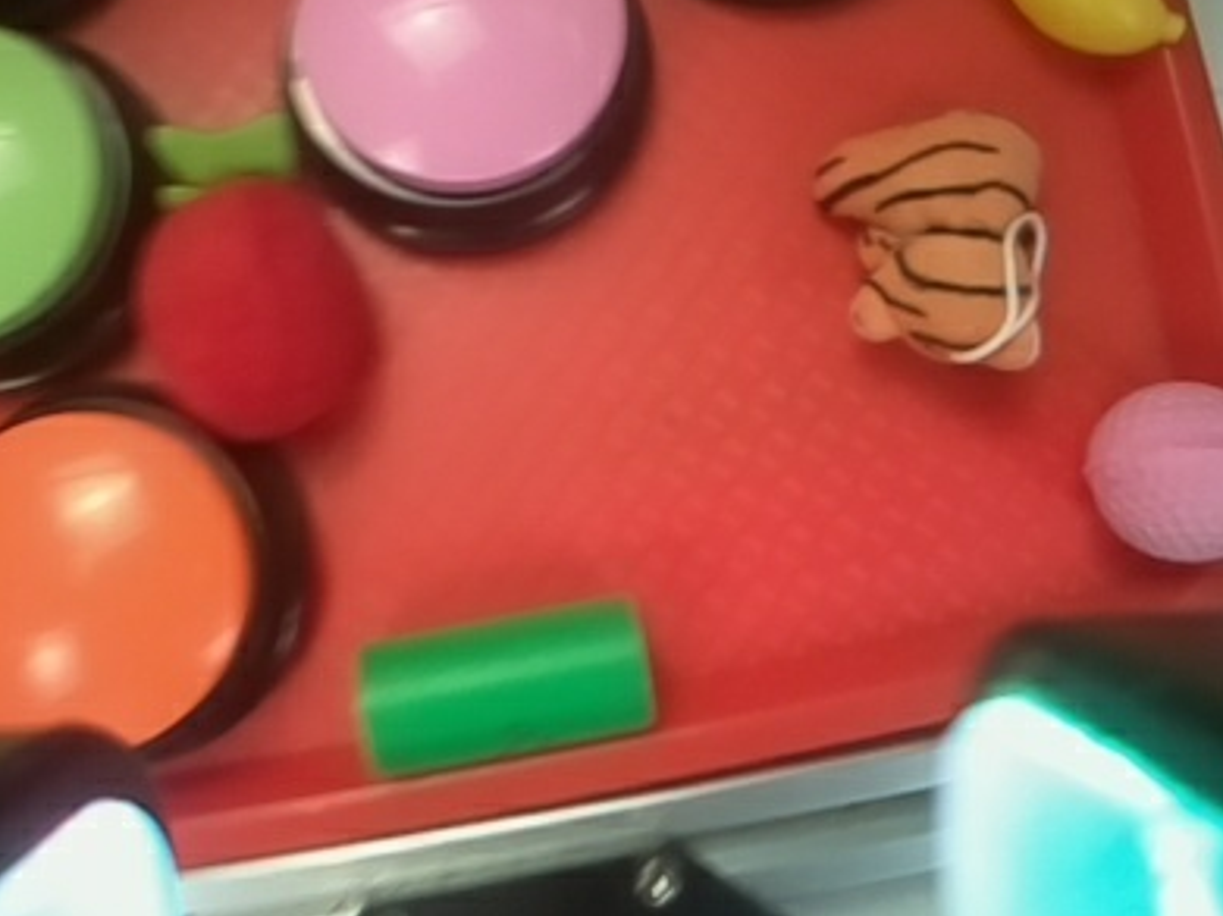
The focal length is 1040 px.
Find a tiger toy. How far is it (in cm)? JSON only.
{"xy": [945, 236], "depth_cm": 23.8}
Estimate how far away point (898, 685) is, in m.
0.246
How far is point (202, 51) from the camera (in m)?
0.268
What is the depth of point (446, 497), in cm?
26.0
